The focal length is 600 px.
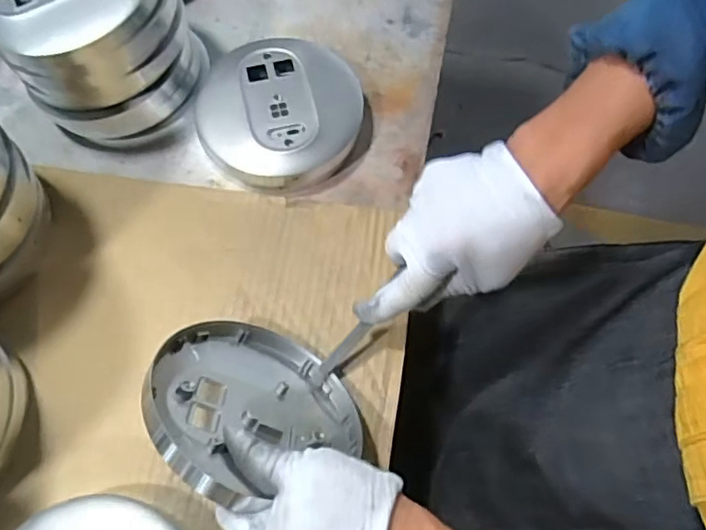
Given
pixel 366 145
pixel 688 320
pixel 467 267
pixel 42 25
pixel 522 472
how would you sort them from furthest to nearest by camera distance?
pixel 366 145 > pixel 522 472 > pixel 42 25 > pixel 467 267 > pixel 688 320

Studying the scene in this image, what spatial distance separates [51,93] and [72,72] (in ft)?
0.132

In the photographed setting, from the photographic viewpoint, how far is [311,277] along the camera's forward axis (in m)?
0.453

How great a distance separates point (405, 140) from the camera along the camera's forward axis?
50.9cm

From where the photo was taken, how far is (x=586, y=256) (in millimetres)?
517

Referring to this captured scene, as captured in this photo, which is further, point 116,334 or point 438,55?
point 438,55

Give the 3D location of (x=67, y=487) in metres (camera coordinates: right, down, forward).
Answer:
(-0.190, 0.147, 0.393)

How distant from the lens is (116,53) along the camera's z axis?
426 mm

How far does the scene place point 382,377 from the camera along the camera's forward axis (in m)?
0.426

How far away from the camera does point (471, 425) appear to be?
0.473 meters

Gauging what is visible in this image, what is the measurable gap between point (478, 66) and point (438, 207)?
3.818ft

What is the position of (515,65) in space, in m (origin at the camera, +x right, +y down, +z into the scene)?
(0.391, -0.480, 1.443)

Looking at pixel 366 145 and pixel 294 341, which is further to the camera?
pixel 366 145

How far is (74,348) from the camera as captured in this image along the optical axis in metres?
0.426

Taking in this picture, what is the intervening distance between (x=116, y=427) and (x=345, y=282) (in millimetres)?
190

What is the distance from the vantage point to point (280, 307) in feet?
1.458

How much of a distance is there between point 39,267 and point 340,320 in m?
0.231

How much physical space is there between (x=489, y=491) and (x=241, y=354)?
206 mm

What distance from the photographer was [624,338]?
0.418 metres

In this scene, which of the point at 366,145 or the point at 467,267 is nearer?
the point at 467,267

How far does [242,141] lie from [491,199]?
0.215 meters

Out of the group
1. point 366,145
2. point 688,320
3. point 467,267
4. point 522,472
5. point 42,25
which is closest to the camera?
point 688,320

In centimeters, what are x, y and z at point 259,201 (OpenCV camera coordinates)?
(-7.6, -5.1, 47.9)
